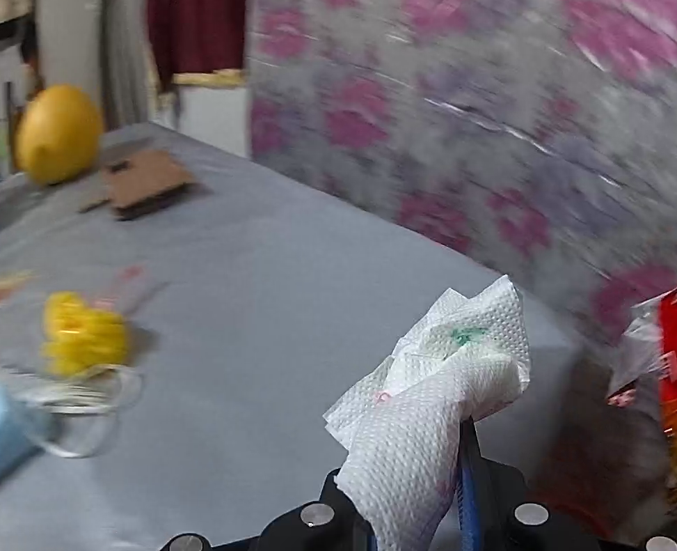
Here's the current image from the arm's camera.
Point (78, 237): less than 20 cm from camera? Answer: nope
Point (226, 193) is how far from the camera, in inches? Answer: 16.2 in
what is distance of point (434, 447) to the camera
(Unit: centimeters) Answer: 8.8 cm
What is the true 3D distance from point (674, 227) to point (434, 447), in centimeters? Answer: 34.0 cm
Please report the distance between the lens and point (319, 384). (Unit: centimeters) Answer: 21.7 cm
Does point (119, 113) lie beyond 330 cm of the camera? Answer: nope
